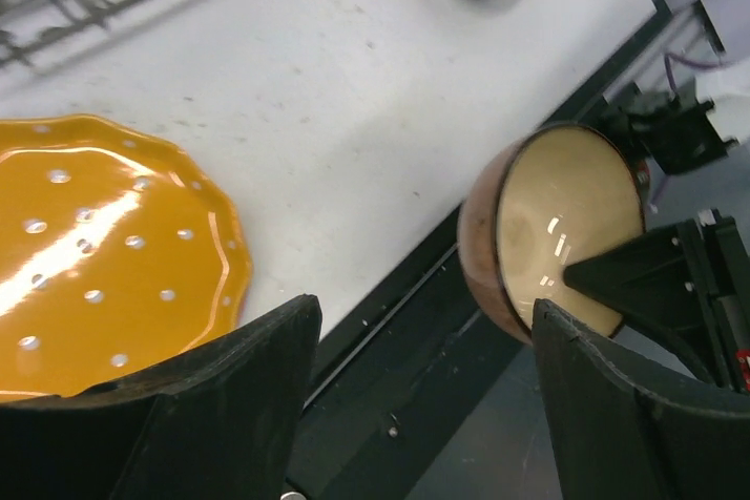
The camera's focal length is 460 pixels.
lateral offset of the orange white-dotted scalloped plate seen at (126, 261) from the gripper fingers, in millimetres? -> 208 mm left, roughly.
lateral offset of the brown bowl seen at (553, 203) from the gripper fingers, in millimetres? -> 77 mm right, roughly.
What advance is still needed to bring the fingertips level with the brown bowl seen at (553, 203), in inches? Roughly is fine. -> Still 5 in.
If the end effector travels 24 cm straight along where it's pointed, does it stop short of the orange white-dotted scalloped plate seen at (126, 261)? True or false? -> false
